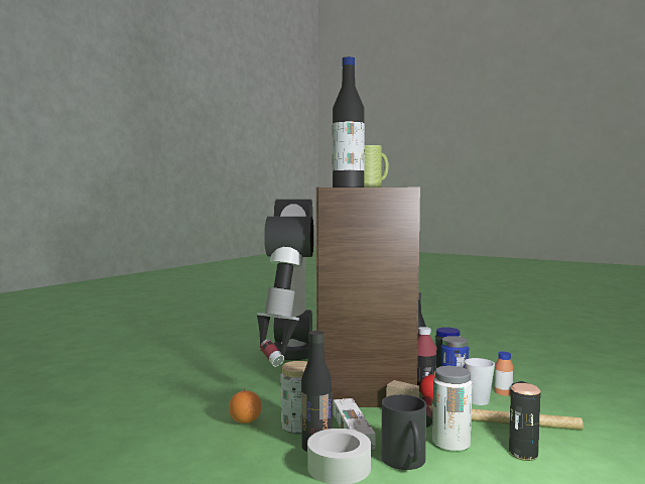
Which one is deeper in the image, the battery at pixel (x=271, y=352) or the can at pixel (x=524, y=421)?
battery

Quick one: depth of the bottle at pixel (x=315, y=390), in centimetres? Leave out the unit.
99.1

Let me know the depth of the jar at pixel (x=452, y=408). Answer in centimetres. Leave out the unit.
99.5

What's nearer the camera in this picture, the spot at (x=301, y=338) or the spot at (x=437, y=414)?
spot at (x=437, y=414)

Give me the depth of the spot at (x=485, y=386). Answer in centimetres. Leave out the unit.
122.4

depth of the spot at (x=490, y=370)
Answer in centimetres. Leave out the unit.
122.0

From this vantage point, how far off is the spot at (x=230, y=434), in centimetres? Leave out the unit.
108.5

